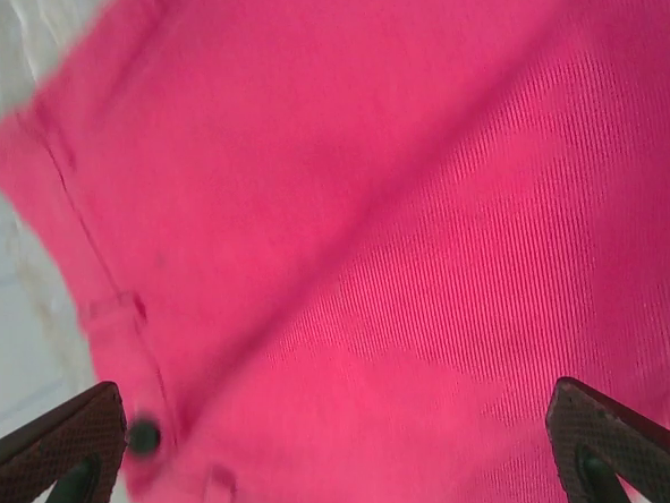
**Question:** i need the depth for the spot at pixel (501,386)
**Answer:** roughly 6.3 inches

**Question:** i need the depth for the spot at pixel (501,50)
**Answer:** roughly 5.5 inches

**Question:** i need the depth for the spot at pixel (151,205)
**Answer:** roughly 8.3 inches

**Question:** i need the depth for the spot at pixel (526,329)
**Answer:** roughly 6.0 inches

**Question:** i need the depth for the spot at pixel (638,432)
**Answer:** roughly 2.7 inches

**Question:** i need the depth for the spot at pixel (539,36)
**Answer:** roughly 5.3 inches

